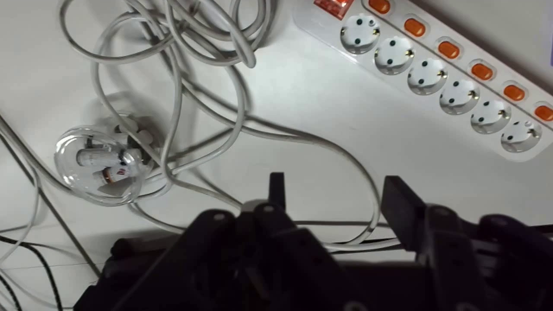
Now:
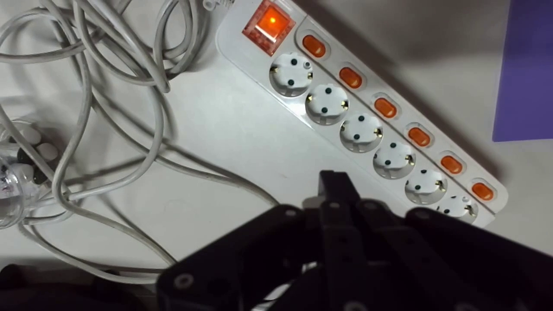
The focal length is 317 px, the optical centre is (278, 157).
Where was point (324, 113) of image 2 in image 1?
[389, 64]
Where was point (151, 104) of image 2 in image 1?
[231, 81]
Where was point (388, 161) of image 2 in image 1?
[451, 99]
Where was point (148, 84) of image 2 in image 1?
[228, 64]
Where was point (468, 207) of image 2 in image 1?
[531, 131]
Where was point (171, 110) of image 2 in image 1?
[247, 84]
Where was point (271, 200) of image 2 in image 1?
[343, 151]
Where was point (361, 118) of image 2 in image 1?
[424, 63]
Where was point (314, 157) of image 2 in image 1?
[381, 106]
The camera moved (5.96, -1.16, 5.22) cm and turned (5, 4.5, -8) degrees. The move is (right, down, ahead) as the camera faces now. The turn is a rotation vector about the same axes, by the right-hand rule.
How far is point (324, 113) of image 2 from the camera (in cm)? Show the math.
Match in image 1: (389, 64)
Lens distortion: small
With the camera's turn undone = (389, 64) rotated by (-5, -4.5, 8) degrees = (369, 109)
Shift in x = 369 − 324 = 45 px
Pixels from centre = 369 − 278 = 91 px
Depth = (focal length × move right − pixels from centre × move ahead) ÷ shift = (317 × 5.96 − 91 × 5.22) ÷ 45 = (1889.32 − 475.02) ÷ 45 = 1414.3 ÷ 45 = 31.4 cm
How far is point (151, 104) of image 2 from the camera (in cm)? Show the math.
Match in image 1: (231, 81)
Lens distortion: small
With the camera's turn undone = (231, 81) rotated by (-5, -4.5, 8) degrees = (215, 101)
Shift in x = 215 − 151 = 64 px
Pixels from centre = 215 − 278 = -63 px
Depth = (focal length × move right − pixels from centre × move ahead) ÷ shift = (317 × 5.96 − (-63) × 5.22) ÷ 64 = (1889.32 − (-328.86)) ÷ 64 = 2218.18 ÷ 64 = 34.7 cm
